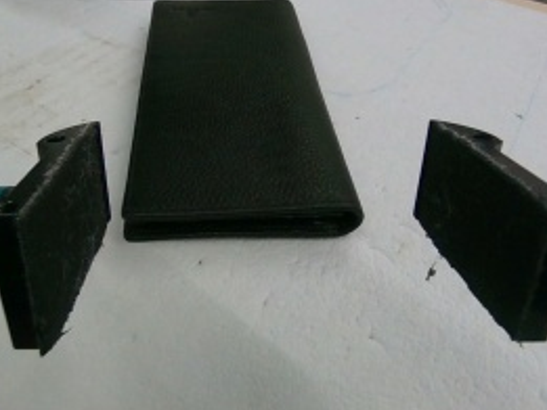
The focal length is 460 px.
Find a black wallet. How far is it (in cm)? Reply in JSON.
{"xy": [239, 174], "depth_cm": 18.6}
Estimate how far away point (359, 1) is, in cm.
34.4
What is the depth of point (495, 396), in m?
0.142
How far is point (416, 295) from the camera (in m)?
0.166
